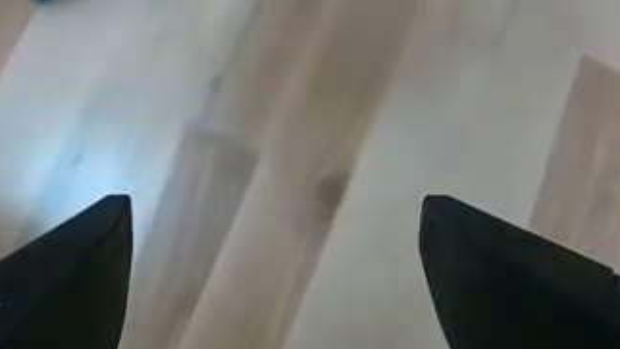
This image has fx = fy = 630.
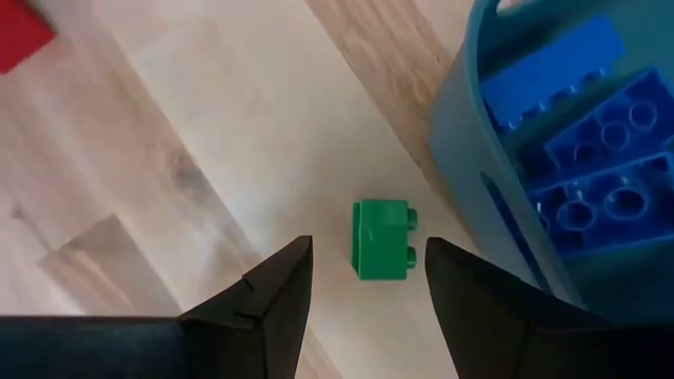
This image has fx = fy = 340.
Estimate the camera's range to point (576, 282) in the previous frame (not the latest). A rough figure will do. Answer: In camera coordinates, point (576, 282) in the previous frame (not the latest) has a depth of 0.08 metres.
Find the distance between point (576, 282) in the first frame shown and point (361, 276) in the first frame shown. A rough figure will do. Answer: The distance separating point (576, 282) in the first frame shown and point (361, 276) in the first frame shown is roughly 0.22 metres.
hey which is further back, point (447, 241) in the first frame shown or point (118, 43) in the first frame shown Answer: Looking at point (447, 241) in the first frame shown and point (118, 43) in the first frame shown, the one further back is point (118, 43) in the first frame shown.
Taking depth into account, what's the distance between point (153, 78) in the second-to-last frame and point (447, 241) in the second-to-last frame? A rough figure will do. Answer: The estimated distance from point (447, 241) in the second-to-last frame to point (153, 78) in the second-to-last frame is 0.22 metres.
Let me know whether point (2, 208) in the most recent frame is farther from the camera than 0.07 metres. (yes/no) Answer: yes
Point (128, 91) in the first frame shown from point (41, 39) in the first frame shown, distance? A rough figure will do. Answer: From point (128, 91) in the first frame shown to point (41, 39) in the first frame shown it is 0.05 metres.
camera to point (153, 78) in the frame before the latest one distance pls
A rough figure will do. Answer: The camera is separated from point (153, 78) in the frame before the latest one by 0.29 metres.
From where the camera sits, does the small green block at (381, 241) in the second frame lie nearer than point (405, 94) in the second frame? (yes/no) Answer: yes
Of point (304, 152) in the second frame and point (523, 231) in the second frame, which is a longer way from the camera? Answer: Of point (304, 152) in the second frame and point (523, 231) in the second frame, the one with the larger depth is point (304, 152) in the second frame.
